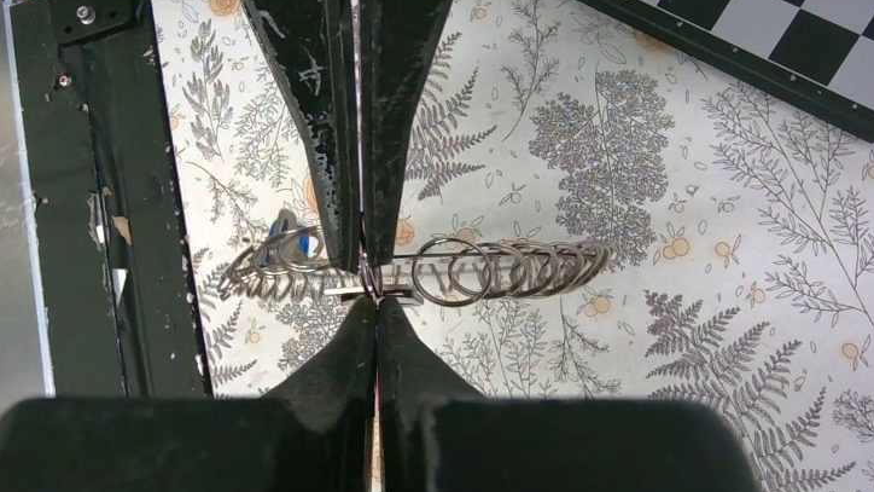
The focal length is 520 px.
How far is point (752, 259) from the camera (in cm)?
31.6
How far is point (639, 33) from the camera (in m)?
0.34
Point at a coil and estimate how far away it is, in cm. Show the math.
Location: (470, 272)
Endpoints: (233, 262), (596, 274)
Size in the image = √((596 − 233)² + (274 − 262)²) = 363 px
True size ≈ 24.2 cm
Distance from the camera = focal length × true size ÷ size in the image = 520 × 24.2 ÷ 363 = 34.7 cm
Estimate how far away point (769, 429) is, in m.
0.30
